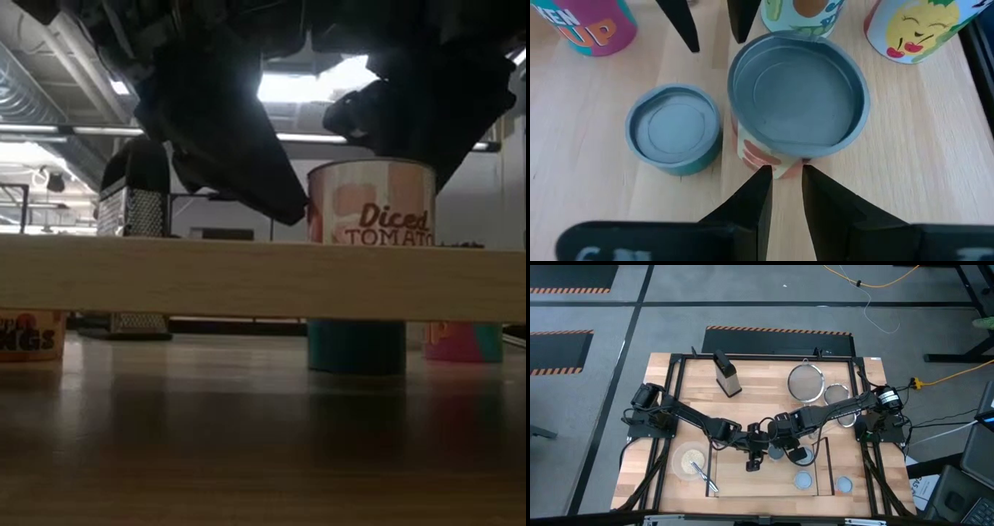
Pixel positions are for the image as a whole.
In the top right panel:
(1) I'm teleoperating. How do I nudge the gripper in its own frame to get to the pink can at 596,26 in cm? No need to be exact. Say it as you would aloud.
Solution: Left fifteen centimetres / up seven centimetres / forward eleven centimetres.
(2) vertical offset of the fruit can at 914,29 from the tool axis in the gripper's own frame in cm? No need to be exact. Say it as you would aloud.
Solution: Up seven centimetres.
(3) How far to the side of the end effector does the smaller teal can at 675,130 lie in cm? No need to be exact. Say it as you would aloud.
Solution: Left eight centimetres.
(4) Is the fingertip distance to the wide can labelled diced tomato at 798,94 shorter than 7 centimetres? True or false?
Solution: True.
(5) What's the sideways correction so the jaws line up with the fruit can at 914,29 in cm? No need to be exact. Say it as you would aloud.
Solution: Right nine centimetres.
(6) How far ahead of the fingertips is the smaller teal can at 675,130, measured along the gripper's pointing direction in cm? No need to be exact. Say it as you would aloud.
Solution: Six centimetres.
